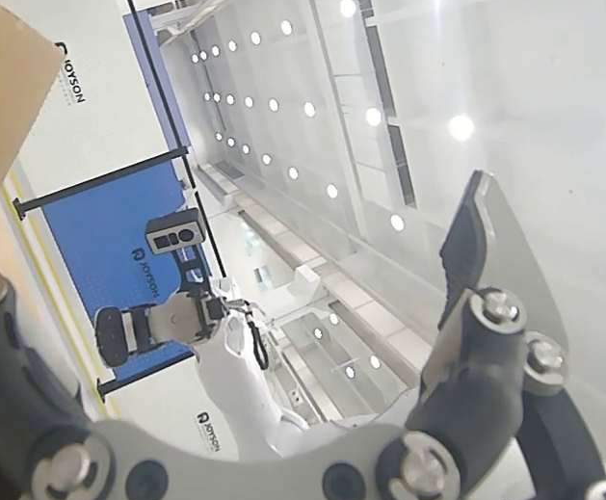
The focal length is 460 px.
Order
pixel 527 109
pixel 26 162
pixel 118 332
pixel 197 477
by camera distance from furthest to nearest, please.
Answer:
1. pixel 527 109
2. pixel 26 162
3. pixel 118 332
4. pixel 197 477

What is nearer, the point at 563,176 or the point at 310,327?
the point at 563,176

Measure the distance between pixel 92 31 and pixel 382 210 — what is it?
18.477 feet

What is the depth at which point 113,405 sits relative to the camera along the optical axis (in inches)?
136.55

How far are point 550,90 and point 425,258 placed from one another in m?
2.97

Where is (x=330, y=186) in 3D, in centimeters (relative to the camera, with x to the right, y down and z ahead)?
(49.5, -112.0, 823.5)

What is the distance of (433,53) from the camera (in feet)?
18.18

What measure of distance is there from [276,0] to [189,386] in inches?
241.08

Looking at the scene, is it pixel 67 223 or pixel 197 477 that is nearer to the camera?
pixel 197 477

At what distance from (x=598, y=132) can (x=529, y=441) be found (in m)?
5.56

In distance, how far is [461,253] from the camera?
0.11 meters

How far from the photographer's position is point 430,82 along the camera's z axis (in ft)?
18.88

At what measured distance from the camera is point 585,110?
4679mm

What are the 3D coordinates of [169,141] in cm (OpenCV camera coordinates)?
(-86.6, -69.4, 287.1)

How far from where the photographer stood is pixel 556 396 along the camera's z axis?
91 mm

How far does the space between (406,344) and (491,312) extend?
6.89 metres

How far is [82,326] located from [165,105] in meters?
1.60

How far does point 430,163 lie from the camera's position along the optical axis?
6.36m

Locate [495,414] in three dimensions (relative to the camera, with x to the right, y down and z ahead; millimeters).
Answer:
(29, 24, 77)

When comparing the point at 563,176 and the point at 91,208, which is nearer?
the point at 91,208

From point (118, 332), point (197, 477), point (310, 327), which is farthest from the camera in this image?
point (310, 327)

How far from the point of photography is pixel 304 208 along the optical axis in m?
8.58

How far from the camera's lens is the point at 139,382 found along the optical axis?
11.356 feet
